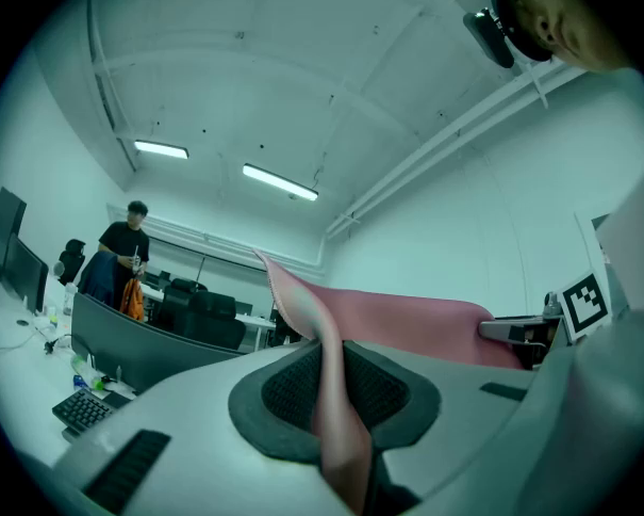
What's the distance to the point at column 229, row 265 from the camera position? In meters, please.
Answer:
about 3.26 meters
What's the distance to the point at column 226, row 250 from the camera position? In meters, please.
Answer:
about 3.20 meters
What's the distance to the point at column 414, row 222 from the camera position? In meters, please.
Answer:
about 1.82 meters
